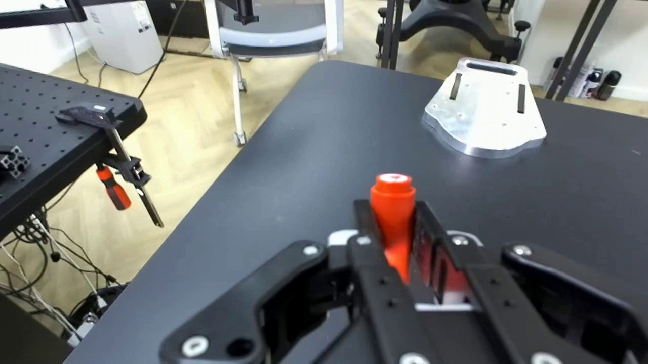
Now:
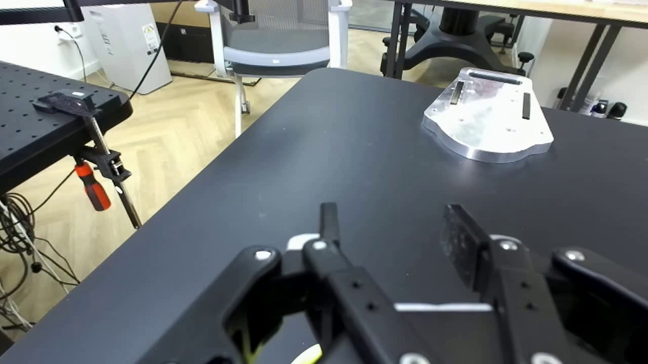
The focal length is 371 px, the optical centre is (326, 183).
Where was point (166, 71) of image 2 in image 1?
[159, 48]
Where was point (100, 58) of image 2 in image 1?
[90, 36]
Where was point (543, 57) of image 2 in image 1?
[539, 27]
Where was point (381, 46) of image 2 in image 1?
[376, 16]
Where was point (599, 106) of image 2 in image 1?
[594, 75]
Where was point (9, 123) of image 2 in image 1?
[36, 137]
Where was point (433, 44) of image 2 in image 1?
[429, 14]
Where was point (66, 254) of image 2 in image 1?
[80, 241]
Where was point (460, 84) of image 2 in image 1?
[459, 76]
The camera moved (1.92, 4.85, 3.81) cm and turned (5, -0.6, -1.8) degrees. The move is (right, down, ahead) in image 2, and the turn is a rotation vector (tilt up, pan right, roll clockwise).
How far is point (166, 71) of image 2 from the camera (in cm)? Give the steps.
In image 1: (159, 48)
Lens distortion: small
With the camera's turn undone = (159, 48) rotated by (-5, 0.6, 1.8) degrees = (172, 79)
Disparity in y = 79 - 71 = 8 px, too small to triangulate
Estimated depth ≈ 230.1 cm
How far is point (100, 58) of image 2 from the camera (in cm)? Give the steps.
In image 1: (90, 36)
Lens distortion: small
With the camera's turn undone = (90, 36) rotated by (-5, 0.6, 1.8) degrees = (107, 66)
Disparity in y = 66 - 58 = 8 px, too small to triangulate
Estimated depth ≈ 218.5 cm
